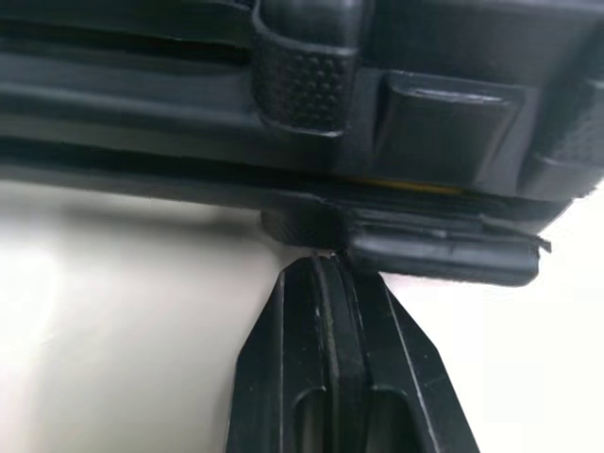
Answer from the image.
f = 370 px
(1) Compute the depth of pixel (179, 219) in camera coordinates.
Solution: 3.7 inches.
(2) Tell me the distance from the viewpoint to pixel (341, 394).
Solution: 2.2 inches.
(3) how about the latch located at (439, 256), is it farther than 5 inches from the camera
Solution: No.
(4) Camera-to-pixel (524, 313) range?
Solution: 3.8 inches.
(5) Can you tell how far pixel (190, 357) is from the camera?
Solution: 3.2 inches.
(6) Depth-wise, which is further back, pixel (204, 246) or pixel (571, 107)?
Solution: Pixel (204, 246).
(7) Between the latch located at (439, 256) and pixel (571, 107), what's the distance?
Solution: 1.1 inches.
